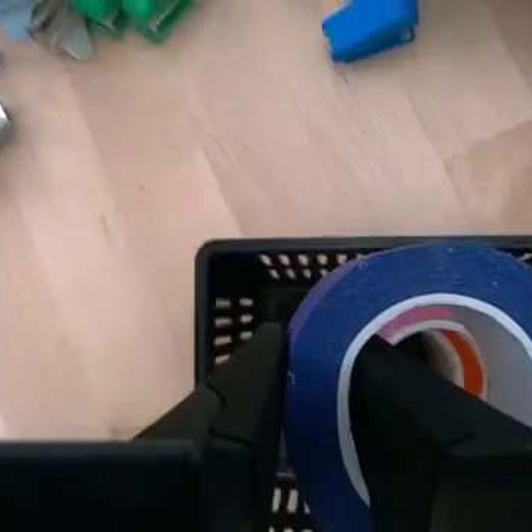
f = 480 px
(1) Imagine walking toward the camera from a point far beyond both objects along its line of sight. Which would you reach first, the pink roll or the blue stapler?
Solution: the blue stapler
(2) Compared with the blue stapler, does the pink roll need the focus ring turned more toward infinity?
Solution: no
